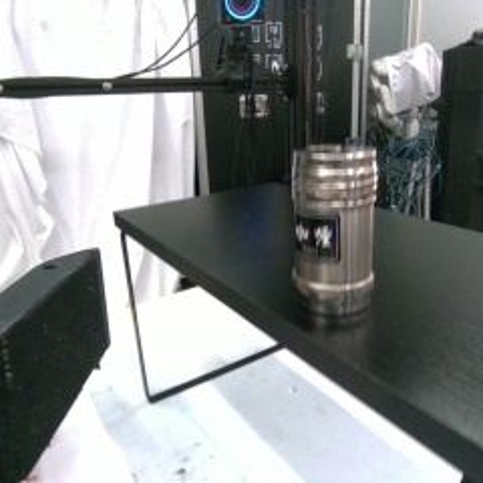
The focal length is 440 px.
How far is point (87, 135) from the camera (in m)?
1.76
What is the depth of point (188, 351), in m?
0.58
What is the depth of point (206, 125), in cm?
205.5
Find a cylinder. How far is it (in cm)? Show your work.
Pixel: (335, 170)
Endpoints: (334, 145), (334, 314)
Size in pixels = 314 - 145 = 169 px
Actual size: about 8.2 cm
Depth = focal length * actual size / size in pixels = 440 * 8.2 / 169 = 21.3 cm
